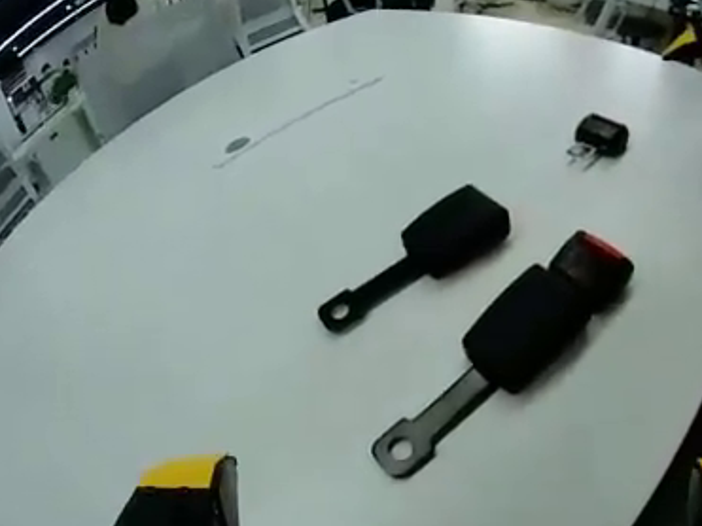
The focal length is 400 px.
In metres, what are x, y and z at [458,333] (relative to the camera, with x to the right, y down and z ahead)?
(0.071, 0.047, 0.256)

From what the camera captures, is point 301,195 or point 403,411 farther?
point 301,195

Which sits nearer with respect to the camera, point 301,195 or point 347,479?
point 347,479

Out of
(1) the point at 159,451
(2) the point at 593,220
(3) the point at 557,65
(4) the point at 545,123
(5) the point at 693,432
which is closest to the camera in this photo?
(5) the point at 693,432

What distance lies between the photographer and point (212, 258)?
1.279ft

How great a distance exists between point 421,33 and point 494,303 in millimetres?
747

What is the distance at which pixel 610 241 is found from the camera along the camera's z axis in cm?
26.8

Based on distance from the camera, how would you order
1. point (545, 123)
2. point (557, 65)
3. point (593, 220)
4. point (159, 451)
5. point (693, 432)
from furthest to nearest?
point (557, 65)
point (545, 123)
point (593, 220)
point (159, 451)
point (693, 432)

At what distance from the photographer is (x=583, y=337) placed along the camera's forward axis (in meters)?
0.224

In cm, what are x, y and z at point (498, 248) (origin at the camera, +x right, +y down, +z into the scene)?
(11.3, -1.1, 29.5)

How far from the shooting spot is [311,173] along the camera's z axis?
0.443 m

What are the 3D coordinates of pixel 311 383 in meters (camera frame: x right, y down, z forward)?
(-0.029, 0.080, 0.264)

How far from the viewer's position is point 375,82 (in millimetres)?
592

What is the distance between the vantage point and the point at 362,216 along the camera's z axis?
1.199ft

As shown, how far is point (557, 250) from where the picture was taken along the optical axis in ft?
0.912

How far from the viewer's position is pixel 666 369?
0.614ft

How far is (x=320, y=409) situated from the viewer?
0.818 feet

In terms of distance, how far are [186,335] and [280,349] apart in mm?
101

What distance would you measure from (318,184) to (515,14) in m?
3.772

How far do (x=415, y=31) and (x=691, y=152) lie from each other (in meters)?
0.660

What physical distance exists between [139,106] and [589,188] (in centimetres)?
111.6

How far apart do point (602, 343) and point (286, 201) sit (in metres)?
0.325

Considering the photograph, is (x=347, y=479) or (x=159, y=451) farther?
(x=159, y=451)
